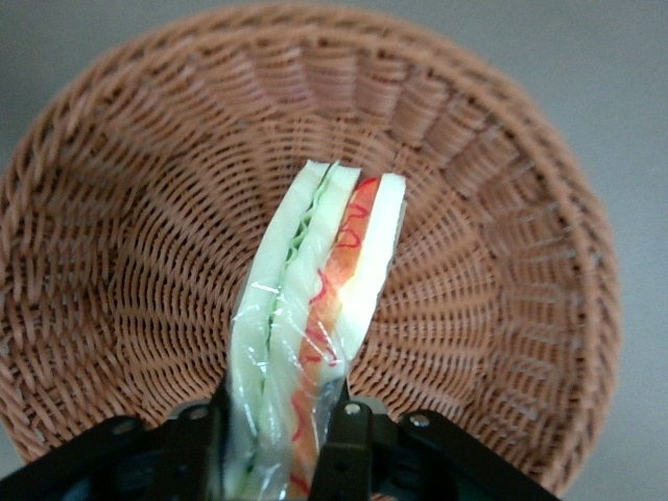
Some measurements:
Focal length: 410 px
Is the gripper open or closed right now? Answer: The gripper is closed around a wrapped sandwich.
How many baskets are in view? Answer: Just one
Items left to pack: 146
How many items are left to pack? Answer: There are 146 items left to pack.
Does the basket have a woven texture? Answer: Yes, it does
How much farther away does the basket near (135, 261) sit than pixel (556, 214)? Use inches. Answer: 1.9
